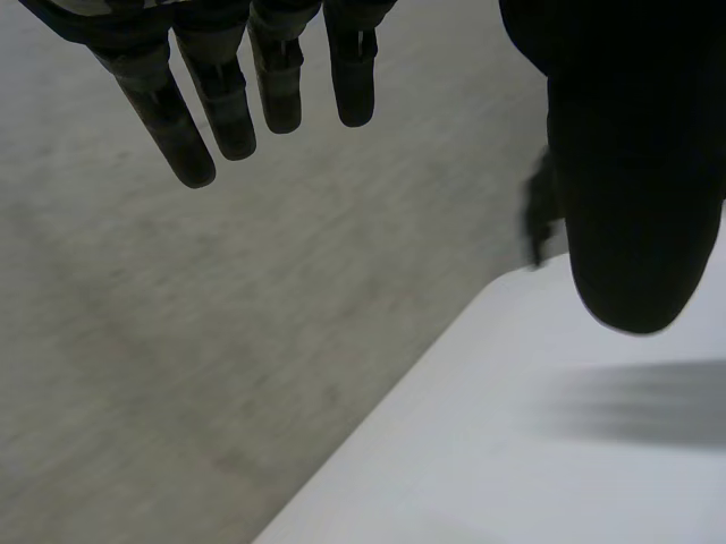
Question: Is the spot at (531, 93) nearer to the point the photo was taken from than the spot at (498, 311)? True or false?
Answer: False

Question: distance camera the spot at (22, 43)
Answer: 65.8 centimetres

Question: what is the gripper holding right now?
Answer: nothing

Question: Estimate how far from the lens the spot @ (171, 374) is.
Answer: 64.4 centimetres

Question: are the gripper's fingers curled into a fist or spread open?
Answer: spread open

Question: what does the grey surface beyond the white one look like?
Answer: mottled and blurry, like concrete or carpet

